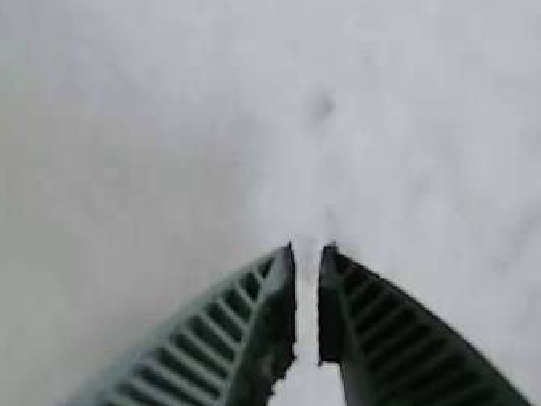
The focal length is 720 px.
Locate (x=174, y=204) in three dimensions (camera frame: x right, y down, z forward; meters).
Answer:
(-0.021, 0.000, 0.163)

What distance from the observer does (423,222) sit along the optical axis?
0.520 feet

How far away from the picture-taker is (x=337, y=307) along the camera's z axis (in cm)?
11.6

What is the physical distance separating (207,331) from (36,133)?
7.9cm

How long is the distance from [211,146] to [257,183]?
0.013 meters

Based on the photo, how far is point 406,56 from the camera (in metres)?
0.160

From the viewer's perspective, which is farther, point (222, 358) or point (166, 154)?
point (166, 154)

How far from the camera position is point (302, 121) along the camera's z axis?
0.530 ft

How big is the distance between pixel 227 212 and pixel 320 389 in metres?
0.043

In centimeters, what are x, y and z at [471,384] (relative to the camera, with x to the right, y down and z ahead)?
(2.6, 2.4, 9.6)

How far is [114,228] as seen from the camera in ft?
0.537

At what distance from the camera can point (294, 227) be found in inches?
6.32

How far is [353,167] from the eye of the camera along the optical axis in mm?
160

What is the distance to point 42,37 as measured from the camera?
0.548 ft

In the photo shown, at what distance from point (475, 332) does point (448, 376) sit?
0.063 metres

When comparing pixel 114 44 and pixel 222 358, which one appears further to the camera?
pixel 114 44

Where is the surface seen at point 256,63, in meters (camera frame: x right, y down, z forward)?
(-0.003, -0.032, 0.163)

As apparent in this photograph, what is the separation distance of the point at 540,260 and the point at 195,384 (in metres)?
0.090

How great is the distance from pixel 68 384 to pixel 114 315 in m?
0.017

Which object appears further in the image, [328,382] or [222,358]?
[328,382]

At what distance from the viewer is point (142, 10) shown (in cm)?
16.6
